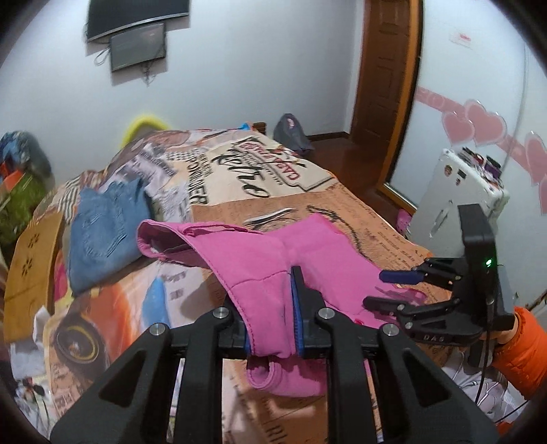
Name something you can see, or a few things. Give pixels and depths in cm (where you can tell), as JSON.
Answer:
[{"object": "pink pants", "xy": [253, 260]}, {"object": "bed", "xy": [359, 218], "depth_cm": 46.6}]

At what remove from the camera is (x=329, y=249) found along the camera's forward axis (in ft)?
0.903

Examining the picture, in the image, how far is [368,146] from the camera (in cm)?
208.6

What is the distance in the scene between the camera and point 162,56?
35.85 inches

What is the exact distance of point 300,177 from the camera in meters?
0.559

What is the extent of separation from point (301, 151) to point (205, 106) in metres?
0.860

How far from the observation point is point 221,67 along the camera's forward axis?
1239 millimetres

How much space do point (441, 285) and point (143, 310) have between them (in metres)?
0.384

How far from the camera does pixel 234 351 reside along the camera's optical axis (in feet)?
0.212

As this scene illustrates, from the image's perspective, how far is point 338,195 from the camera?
538 mm

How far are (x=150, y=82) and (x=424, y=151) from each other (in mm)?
1892

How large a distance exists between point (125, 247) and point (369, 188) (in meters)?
1.621

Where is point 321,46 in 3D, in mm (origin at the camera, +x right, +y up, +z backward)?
(445, 1656, -1459)

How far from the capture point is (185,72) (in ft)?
3.718

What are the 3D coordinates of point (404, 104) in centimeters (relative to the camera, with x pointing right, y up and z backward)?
(81.0, 72.0, -97.1)

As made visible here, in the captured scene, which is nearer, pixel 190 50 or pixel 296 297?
pixel 296 297

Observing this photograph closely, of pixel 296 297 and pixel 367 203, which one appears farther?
pixel 367 203

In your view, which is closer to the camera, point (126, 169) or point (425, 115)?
point (126, 169)
